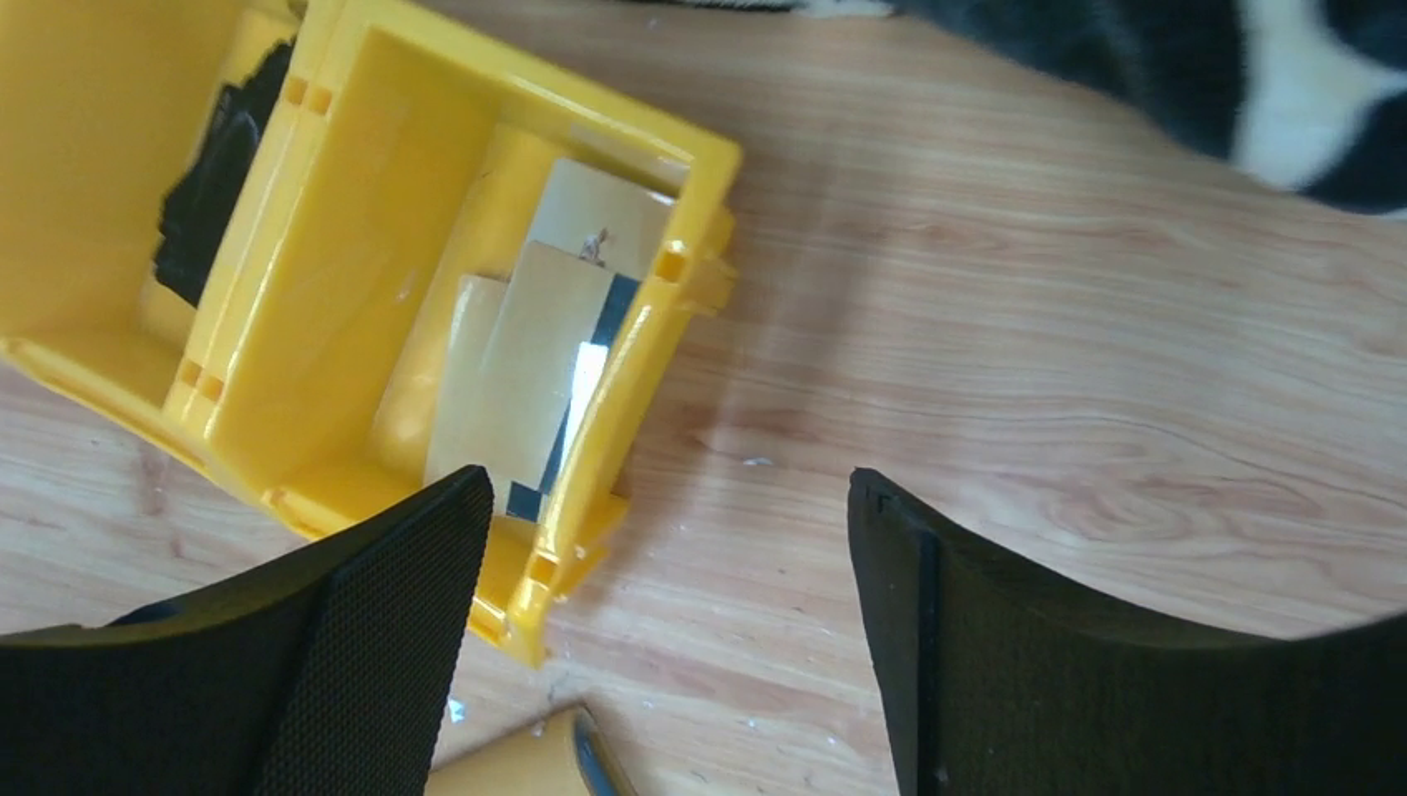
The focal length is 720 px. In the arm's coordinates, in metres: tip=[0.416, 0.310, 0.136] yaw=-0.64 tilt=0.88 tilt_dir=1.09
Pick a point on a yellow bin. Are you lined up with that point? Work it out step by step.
Yellow bin: at (427, 123)
Where the gripper would land if lowered vertically: (741, 448)
Error right in the image ~ -0.096 m
Error up in the image ~ 0.107 m
Image right, in the arm's axes = (cos(yaw), sin(yaw)) = (cos(-0.64), sin(-0.64)) = (0.802, -0.597)
Image up, in the arm's axes = (-sin(yaw), cos(yaw)) = (0.597, 0.802)
Move = error right * image right + error up * image up = -0.096 * (0.802, -0.597) + 0.107 * (0.597, 0.802) = (-0.013, 0.143) m
Target = tip + move = (0.416, 0.310) + (-0.013, 0.143) = (0.403, 0.453) m
Distance to move = sqrt((-0.013)**2 + 0.143**2) = 0.144 m
Lined up (within 0.02 m)? 0.144 >= 0.02, so no
